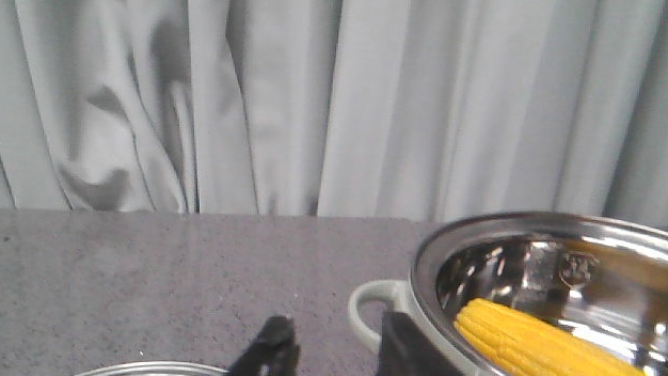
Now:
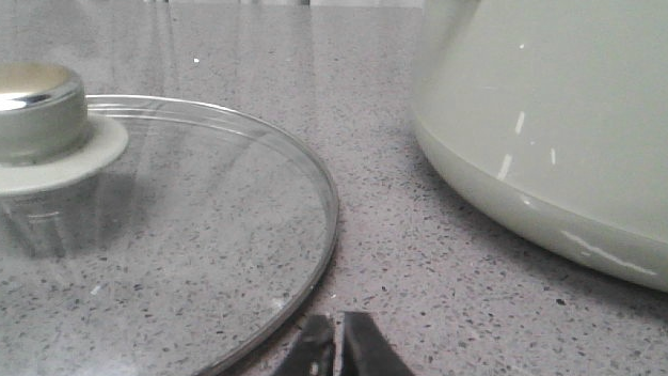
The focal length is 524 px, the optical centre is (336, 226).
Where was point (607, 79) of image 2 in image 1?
out of view
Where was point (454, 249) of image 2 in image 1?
out of view
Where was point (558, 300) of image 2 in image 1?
out of view
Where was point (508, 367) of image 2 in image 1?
out of view
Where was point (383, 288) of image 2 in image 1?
out of view
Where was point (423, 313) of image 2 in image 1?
out of view
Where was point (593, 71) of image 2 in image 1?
out of view
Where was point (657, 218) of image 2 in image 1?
out of view
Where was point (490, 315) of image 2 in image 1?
out of view
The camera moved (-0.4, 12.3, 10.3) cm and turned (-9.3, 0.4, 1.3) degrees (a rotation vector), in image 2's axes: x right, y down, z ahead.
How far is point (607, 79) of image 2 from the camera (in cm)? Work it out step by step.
In image 1: out of view, so can't triangulate
Estimated depth ≈ 16.3 cm
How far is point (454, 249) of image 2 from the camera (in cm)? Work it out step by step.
In image 1: out of view, so can't triangulate
Estimated depth ≈ 22.7 cm
